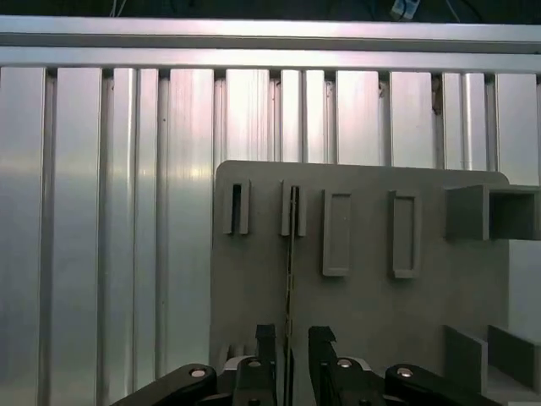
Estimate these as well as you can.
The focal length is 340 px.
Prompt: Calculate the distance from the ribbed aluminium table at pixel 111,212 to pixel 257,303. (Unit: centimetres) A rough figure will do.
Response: 12 cm

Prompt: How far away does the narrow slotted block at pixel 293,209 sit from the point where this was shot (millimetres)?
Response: 208 mm

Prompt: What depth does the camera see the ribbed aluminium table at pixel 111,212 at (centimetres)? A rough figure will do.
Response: 23 cm

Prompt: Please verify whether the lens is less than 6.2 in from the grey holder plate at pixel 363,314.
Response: no

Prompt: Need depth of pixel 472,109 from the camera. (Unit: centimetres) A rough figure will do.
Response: 24 cm

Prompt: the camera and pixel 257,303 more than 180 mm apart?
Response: yes

